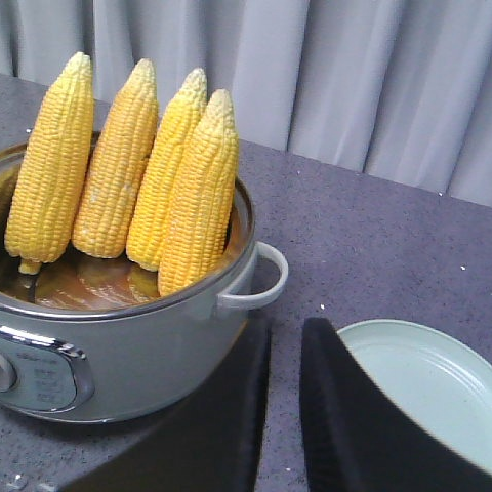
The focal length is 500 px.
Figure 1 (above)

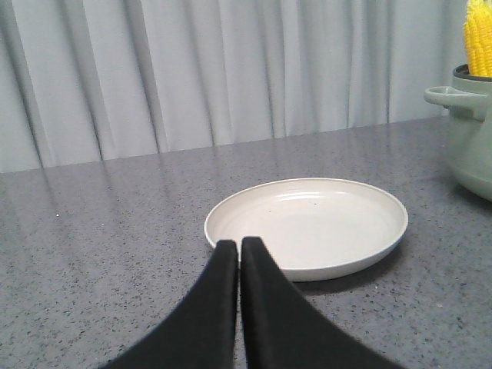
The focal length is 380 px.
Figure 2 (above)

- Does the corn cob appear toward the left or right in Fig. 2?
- Right
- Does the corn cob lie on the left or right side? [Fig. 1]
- Left
